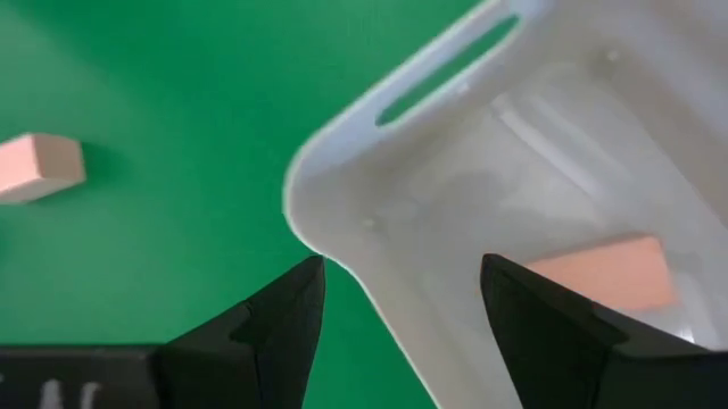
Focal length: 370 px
Prompt: would 2 inches of forward travel leave the gripper short of the peach block at column 597, row 273
A) Yes
B) No
Response: B)

Prompt: pointing at the peach block at column 597, row 273: required horizontal and vertical move
A) left: 3.2 inches, down: 0.8 inches
B) right: 3.2 inches, down: 0.8 inches
Response: B)

Prompt: What forward advance puts the fingertips level with the white tray at column 375, row 170?
A) 4.4 inches
B) 3.2 inches
C) 2.3 inches
Response: B)

Prompt: How do I reposition the tool tip sideways and up or down so it's aimed at the white tray at column 375, row 170 (inches)?
Response: left: 0.2 inches, up: 0.3 inches

